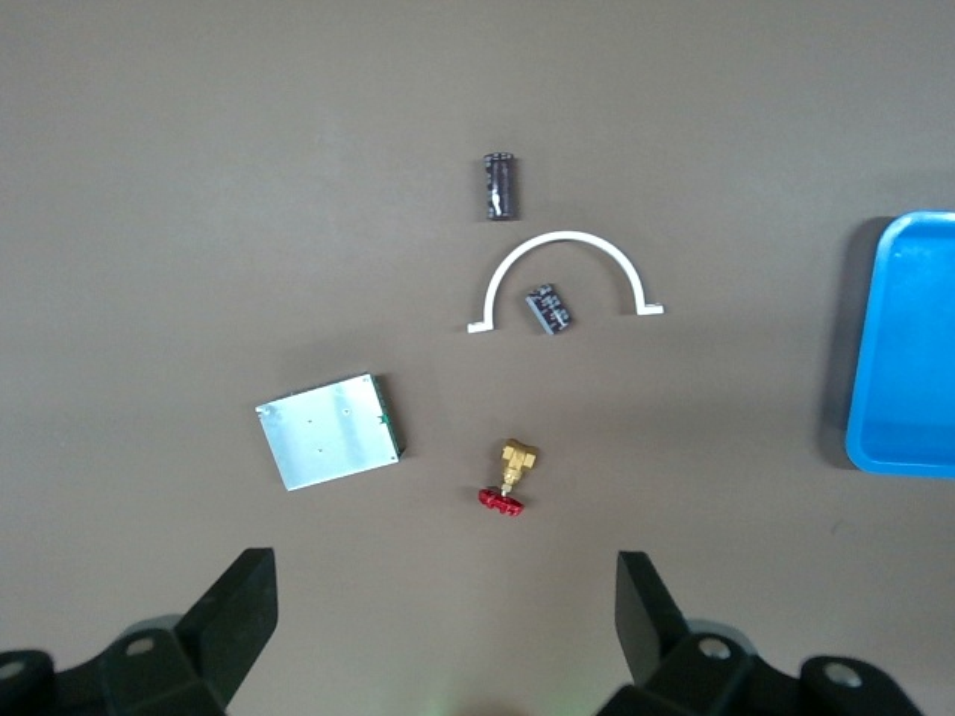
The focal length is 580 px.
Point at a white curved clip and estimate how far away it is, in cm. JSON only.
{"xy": [645, 309], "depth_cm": 58.5}
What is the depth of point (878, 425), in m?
0.610
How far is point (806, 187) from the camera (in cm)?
57.4
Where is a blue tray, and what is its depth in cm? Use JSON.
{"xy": [900, 433], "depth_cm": 61.0}
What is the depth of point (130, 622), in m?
0.702
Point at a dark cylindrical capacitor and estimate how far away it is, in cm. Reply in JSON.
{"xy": [499, 164], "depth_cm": 56.6}
